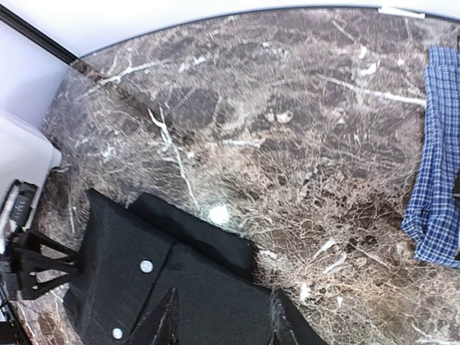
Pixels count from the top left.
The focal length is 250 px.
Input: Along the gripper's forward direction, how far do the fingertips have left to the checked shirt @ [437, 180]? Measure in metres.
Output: 0.061
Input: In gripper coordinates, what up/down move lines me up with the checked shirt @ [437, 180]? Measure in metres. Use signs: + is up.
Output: 0.023
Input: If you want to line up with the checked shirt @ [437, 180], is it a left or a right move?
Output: right
